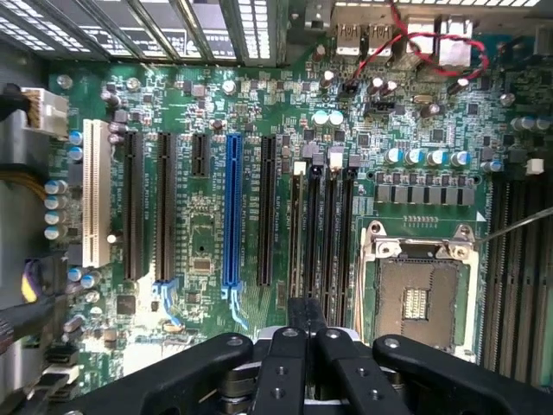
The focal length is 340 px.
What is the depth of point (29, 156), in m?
0.195
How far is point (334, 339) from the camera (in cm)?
10.8
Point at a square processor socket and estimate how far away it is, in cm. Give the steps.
Position in the image: (420, 295)
Endpoints: (379, 300), (454, 305)
Apparent size = sqrt((454 - 379)^2 + (305 - 300)^2) = 75 px
Physical size ≈ 4.8 cm
Distance = focal length * physical size / apparent size = 340 * 4.8 / 75 = 21.8 cm
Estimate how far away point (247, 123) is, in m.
0.205
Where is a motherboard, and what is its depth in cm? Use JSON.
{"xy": [207, 252], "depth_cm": 21.0}
